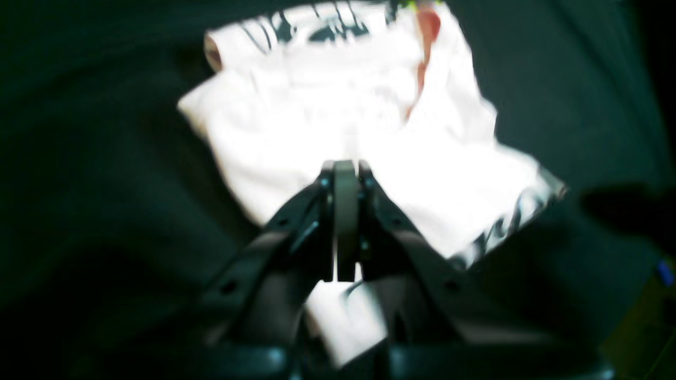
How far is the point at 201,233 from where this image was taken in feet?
0.607

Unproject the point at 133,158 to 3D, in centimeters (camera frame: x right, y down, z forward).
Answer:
(-13.1, -2.2, 17.9)

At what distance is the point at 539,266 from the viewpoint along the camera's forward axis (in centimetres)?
28.2

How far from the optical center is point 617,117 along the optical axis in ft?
1.124

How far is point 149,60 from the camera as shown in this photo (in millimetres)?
189

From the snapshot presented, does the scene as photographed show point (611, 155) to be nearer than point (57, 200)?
No

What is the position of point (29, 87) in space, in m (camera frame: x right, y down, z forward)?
(-0.187, -0.063, 0.167)

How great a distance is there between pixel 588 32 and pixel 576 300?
12.34 inches

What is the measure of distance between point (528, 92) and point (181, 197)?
343 millimetres

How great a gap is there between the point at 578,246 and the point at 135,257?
0.395m

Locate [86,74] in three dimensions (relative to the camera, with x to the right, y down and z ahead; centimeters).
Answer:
(-16.1, -7.4, 17.7)

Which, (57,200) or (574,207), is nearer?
(57,200)

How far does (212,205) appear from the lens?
18.9cm

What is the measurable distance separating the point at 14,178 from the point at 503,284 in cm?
36.8

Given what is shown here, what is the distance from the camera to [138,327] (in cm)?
17.1

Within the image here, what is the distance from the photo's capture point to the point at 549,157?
30.3 centimetres

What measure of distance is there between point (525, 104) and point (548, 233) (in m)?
0.136

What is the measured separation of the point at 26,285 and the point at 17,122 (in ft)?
0.311

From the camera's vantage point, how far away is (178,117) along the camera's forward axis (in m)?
0.191

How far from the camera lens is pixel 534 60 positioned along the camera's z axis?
31.2 cm

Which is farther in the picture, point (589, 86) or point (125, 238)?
point (589, 86)
